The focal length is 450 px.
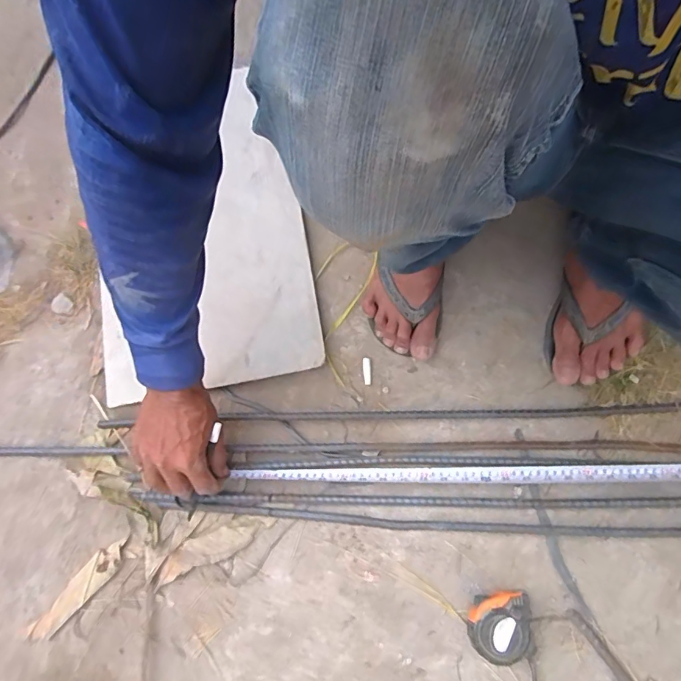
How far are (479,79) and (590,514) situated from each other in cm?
53.5

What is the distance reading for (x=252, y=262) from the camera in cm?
65.4

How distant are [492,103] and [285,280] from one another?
0.50 m

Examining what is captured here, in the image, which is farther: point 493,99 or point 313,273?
point 313,273

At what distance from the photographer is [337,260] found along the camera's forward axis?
0.65 meters

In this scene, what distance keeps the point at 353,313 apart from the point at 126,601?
449 millimetres

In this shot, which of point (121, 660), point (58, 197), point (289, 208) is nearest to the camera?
point (121, 660)

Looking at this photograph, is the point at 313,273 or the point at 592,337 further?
the point at 313,273

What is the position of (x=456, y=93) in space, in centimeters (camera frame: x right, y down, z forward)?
(4.1, -8.4, 15.7)

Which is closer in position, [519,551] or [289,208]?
[519,551]

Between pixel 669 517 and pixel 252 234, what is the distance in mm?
648

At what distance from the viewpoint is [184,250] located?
16.73 inches

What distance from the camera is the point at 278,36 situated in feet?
0.58

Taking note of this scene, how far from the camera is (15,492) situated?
586mm

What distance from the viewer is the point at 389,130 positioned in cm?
17.1

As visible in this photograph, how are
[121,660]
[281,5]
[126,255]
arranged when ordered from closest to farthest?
[281,5]
[126,255]
[121,660]

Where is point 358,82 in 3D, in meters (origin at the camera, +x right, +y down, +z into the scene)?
(0.008, -0.092, 0.167)

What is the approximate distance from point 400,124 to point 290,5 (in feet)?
0.19

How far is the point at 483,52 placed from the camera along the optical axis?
0.495 feet

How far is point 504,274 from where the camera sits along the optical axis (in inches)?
24.11

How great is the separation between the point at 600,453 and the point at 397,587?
29.5cm

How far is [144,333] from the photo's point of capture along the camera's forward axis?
44.7 cm

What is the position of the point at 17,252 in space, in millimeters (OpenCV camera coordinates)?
(-478, -128, 724)
